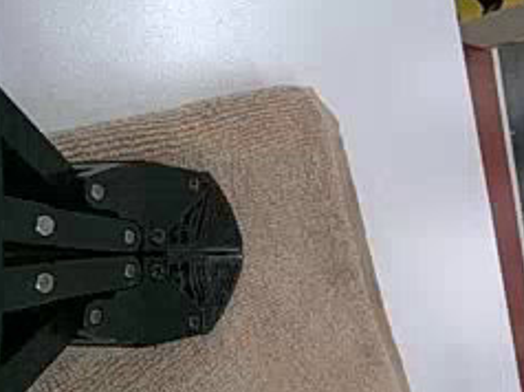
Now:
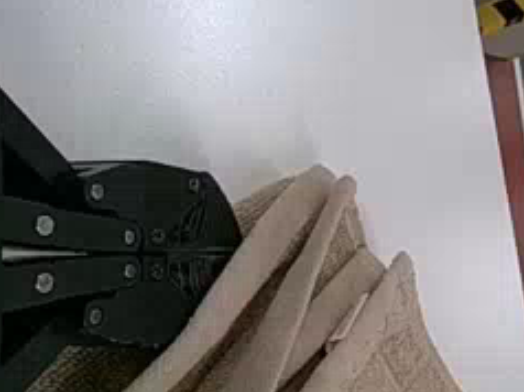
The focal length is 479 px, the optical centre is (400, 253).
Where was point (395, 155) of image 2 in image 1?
[360, 109]
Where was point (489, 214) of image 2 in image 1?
[463, 181]
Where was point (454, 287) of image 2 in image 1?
[426, 253]
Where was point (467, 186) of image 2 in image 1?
[439, 149]
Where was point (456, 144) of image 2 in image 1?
[427, 105]
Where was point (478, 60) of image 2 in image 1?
[451, 21]
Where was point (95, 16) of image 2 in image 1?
out of view
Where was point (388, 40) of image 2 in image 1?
out of view
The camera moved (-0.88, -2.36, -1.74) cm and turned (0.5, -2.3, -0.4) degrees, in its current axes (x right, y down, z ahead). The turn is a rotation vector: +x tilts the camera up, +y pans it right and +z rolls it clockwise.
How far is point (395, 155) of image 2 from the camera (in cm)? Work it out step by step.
Same point in image 1: (360, 109)
Lens distortion: small
Without the rotation = (360, 109) rotated by (-0.5, 2.3, 0.4) degrees = (380, 114)
Parallax in y = 114 - 155 = -41 px
Pixels from centre = 114 - 253 = -139 px
Depth = (focal length × move down - pixels from centre × move ahead) / parallax = (479 × (-2.36) - (-139) × (-1.74)) / (-41) = (-1130.44 - 241.86) / (-41) = -1372.3 / (-41) = 33.5 cm
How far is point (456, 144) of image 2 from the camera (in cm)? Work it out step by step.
Same point in image 1: (427, 105)
Lens distortion: small
Without the rotation = (427, 105) rotated by (-0.5, 2.3, 0.4) degrees = (447, 109)
Parallax in y = 109 - 144 = -35 px
Pixels from centre = 109 - 253 = -144 px
Depth = (focal length × move down - pixels from centre × move ahead) / parallax = (479 × (-2.36) - (-144) × (-1.74)) / (-35) = (-1130.44 - 250.56) / (-35) = -1381 / (-35) = 39.5 cm
